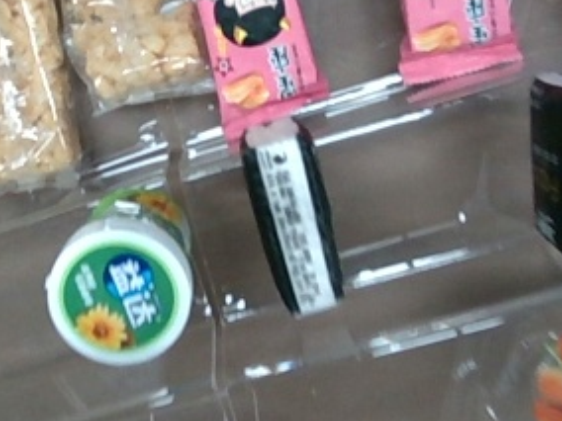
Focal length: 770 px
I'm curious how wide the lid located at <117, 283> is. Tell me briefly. Something like 55 mm.
